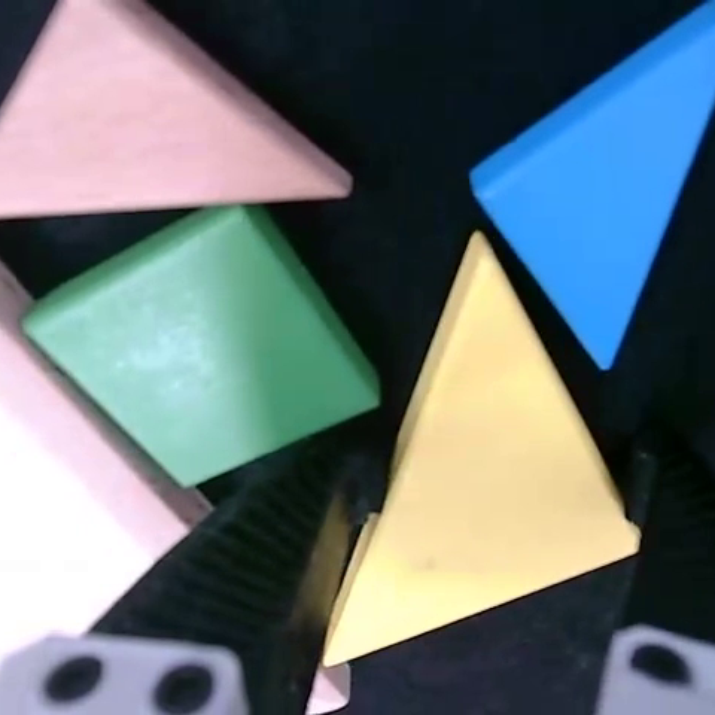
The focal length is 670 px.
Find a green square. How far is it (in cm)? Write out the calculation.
Location: (197, 343)
Opposite edges: (130, 247), (267, 453)
Size in pixels = √((267 - 130)² + (453 - 247)²) = 247 px
Physical size ≈ 3.4 cm
Depth = focal length · physical size / size in pixels = 670 · 3.4 / 247 = 9.2 cm
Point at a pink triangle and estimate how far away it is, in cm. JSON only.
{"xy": [131, 142], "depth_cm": 7.3}
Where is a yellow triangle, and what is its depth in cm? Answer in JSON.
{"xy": [483, 447], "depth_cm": 10.5}
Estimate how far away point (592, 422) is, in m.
0.109
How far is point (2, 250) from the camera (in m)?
0.089
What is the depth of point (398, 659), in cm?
15.0
